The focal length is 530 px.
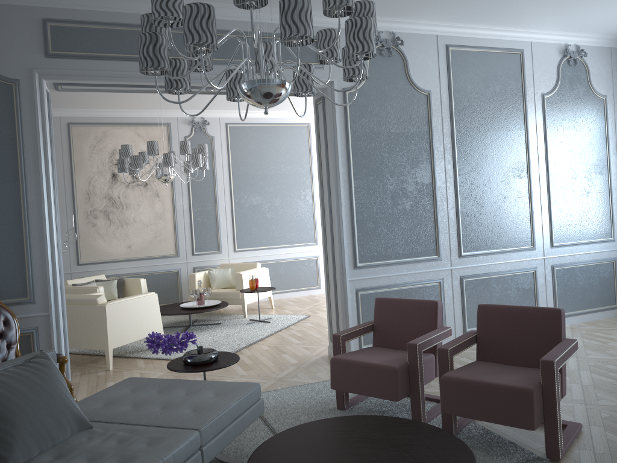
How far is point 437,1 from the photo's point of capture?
404 cm

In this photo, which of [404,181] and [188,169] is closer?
[404,181]

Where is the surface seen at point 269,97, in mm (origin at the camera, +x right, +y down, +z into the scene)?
(-161, -508, 2186)

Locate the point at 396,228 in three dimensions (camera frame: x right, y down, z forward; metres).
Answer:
(0.73, 0.05, 4.40)

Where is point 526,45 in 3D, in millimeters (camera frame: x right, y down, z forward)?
(2001, -1622, 4908)

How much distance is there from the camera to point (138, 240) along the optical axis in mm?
7154

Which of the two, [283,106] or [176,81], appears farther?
[283,106]

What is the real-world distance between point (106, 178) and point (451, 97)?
4612 mm

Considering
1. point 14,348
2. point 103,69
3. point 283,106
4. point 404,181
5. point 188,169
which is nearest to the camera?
point 14,348

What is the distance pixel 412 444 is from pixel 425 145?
9.40 ft

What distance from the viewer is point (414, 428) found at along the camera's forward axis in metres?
2.32

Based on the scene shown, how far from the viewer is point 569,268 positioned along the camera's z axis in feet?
16.6

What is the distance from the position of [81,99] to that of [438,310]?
5.11 metres

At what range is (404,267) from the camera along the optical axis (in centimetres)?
443

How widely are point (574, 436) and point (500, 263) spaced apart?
2295mm

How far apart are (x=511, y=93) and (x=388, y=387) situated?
126 inches

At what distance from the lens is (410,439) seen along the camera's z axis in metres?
2.21

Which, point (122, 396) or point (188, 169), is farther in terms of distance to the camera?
point (188, 169)

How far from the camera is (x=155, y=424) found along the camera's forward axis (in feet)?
7.26

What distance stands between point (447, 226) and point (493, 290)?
741 millimetres

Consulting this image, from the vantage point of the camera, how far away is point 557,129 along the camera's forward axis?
5030 millimetres

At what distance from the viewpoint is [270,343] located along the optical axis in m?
5.09

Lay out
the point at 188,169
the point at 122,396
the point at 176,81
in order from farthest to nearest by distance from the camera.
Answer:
the point at 188,169 > the point at 122,396 > the point at 176,81
